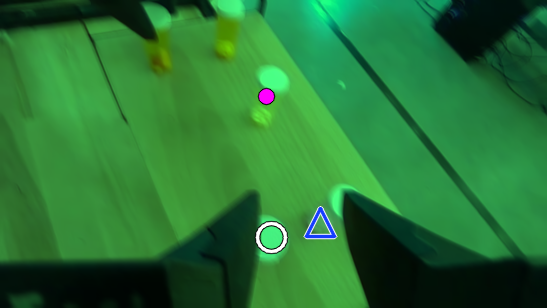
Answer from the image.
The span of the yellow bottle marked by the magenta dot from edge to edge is 2.3 cm.
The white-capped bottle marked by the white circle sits 17.2 cm from the camera.
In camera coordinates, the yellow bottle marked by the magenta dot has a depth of 23.9 cm.
